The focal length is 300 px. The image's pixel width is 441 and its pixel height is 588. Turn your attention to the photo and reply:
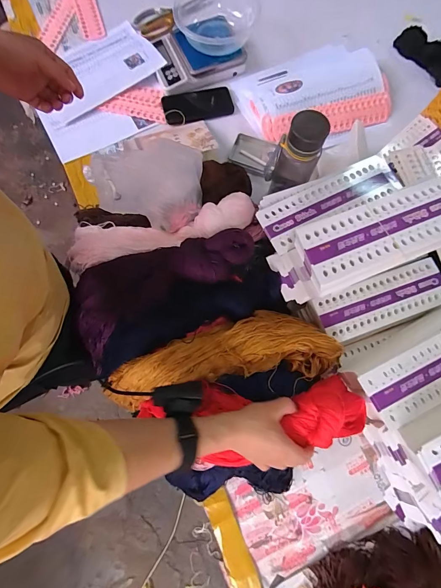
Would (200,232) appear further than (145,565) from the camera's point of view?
No

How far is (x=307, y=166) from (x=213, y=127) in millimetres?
246

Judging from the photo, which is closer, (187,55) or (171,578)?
(187,55)

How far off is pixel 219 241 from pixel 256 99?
403 mm

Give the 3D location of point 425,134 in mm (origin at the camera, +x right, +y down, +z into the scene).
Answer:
(413, -321, 614)

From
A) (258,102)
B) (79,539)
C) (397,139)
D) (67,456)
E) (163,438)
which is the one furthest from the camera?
(79,539)

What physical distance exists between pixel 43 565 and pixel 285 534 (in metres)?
1.10

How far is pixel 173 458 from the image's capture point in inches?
14.10

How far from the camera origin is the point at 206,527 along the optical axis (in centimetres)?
114.4

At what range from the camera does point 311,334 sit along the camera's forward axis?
0.50m

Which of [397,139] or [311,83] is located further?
[311,83]

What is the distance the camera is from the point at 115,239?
576 millimetres

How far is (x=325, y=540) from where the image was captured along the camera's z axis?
53.1 cm

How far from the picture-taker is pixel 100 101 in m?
0.73

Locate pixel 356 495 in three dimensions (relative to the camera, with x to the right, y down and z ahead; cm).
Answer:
(24.3, 36.1, 54.6)

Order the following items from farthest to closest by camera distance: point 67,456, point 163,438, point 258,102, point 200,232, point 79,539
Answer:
point 79,539, point 258,102, point 200,232, point 163,438, point 67,456

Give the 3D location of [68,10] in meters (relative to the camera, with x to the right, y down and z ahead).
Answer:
(-0.399, -0.746, 0.800)

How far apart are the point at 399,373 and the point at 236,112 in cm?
65.0

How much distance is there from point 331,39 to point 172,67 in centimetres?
45.3

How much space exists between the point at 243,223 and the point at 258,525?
0.53 metres

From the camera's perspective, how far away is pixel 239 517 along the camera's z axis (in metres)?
0.53

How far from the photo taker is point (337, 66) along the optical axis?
701 millimetres

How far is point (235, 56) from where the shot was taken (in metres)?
0.71
